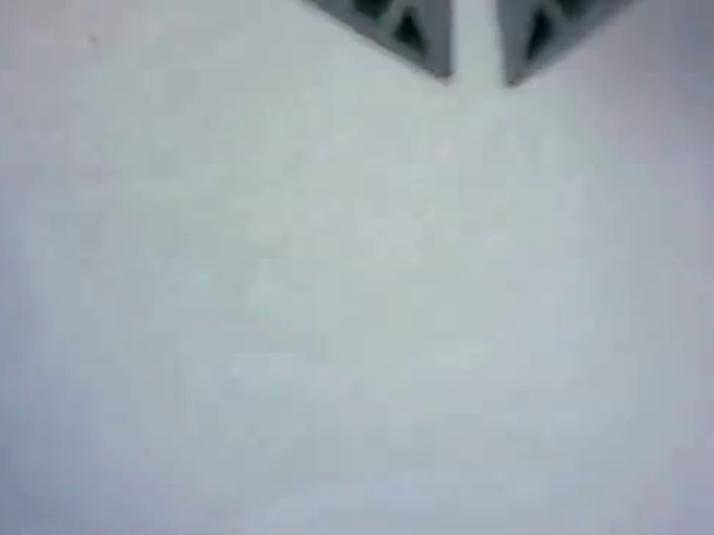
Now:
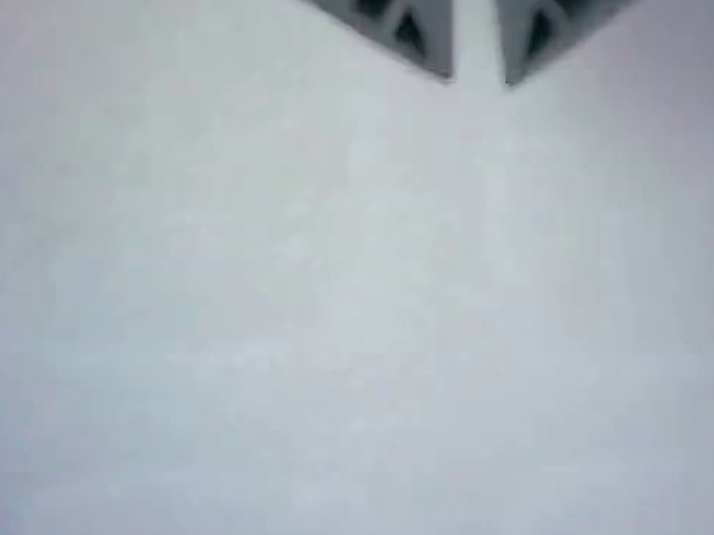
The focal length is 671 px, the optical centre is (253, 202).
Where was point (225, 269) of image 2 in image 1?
[147, 271]
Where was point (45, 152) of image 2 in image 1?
out of view
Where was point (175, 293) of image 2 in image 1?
[98, 300]
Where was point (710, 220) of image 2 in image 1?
[622, 172]
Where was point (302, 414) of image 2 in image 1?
[235, 406]
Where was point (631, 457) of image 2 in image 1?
[562, 411]
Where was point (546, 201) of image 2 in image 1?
[461, 170]
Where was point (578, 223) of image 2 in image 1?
[494, 188]
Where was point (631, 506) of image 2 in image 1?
[566, 460]
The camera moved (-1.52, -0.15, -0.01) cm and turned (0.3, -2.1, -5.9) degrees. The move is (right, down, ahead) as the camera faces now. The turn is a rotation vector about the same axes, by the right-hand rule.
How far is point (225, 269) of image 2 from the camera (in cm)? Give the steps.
In image 1: (147, 271)
Lens distortion: small
Without the rotation = (147, 271) rotated by (-0.3, 2.1, 5.9) degrees = (165, 264)
Parallax in x = 165 − 225 = -60 px
Pixels from centre = 165 − 253 = -88 px
Depth = (focal length × move right − pixels from centre × move ahead) ÷ parallax = (671 × (-1.52) − (-88) × (-0.01)) ÷ (-60) = (-1019.92 − 0.88) ÷ (-60) = -1020.8 ÷ (-60) = 17.0 cm
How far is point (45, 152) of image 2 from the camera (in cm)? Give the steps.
In image 1: out of view, so can't triangulate
Depth ≈ 18.2 cm
